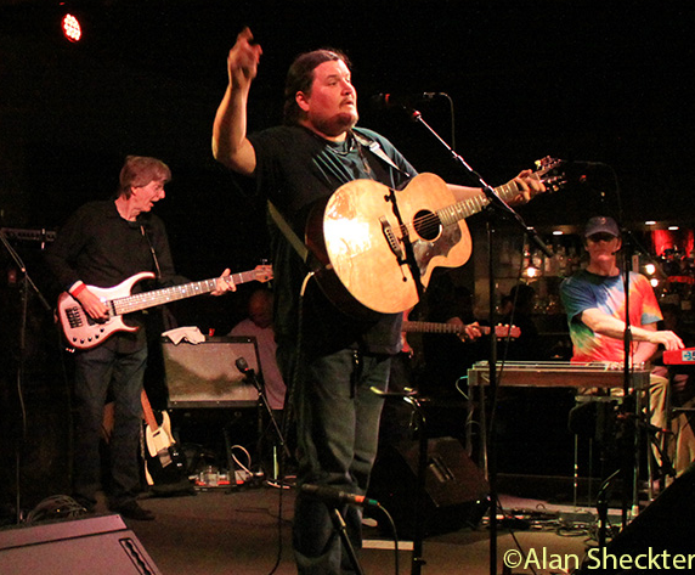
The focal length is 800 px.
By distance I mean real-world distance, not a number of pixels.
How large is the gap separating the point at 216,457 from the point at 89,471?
2457 millimetres

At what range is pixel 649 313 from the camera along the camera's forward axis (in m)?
5.94

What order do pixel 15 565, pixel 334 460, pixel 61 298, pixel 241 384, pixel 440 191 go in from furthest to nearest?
1. pixel 241 384
2. pixel 61 298
3. pixel 440 191
4. pixel 334 460
5. pixel 15 565

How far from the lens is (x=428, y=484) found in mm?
4659

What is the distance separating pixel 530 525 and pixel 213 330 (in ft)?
15.5

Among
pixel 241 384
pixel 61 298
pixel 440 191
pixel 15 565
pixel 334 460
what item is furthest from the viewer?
pixel 241 384

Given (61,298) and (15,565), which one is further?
(61,298)

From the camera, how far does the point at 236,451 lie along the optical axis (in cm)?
824

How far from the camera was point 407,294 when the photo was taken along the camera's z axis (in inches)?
112

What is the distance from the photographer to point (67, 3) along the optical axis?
243 inches

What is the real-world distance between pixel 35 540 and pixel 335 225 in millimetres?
1313

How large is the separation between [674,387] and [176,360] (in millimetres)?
4180

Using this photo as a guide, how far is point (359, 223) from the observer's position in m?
2.76

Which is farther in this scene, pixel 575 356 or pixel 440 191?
pixel 575 356

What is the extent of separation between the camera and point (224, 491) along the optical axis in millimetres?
6665

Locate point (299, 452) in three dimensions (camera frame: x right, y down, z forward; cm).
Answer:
(-17, 57, 277)

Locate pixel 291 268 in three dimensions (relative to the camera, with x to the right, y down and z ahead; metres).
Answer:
(-0.20, -0.07, 2.82)

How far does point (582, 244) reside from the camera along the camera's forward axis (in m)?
12.2

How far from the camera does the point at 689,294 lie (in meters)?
10.8

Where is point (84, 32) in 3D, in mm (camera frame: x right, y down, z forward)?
(-2090, -2028, 6353)

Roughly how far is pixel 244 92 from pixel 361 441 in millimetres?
1243

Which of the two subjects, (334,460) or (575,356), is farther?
(575,356)

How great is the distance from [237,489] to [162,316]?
62.2 inches
